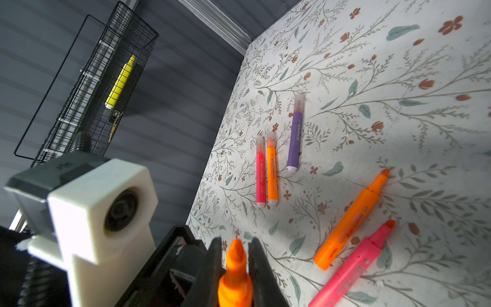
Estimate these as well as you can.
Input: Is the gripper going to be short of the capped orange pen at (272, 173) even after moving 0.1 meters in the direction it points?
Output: yes
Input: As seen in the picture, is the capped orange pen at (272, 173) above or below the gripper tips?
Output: above
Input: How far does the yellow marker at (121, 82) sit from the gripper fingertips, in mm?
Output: 419 millimeters
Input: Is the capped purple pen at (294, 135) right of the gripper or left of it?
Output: right
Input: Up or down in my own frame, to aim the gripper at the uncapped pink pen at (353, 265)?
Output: down
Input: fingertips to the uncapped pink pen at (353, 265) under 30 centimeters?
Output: yes
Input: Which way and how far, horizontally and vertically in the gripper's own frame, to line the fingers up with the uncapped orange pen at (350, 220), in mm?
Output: 115 millimeters right, 51 millimeters down
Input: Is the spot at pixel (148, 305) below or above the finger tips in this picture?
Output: below
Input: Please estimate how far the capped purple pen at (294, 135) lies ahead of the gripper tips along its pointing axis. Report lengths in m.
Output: 0.198 meters
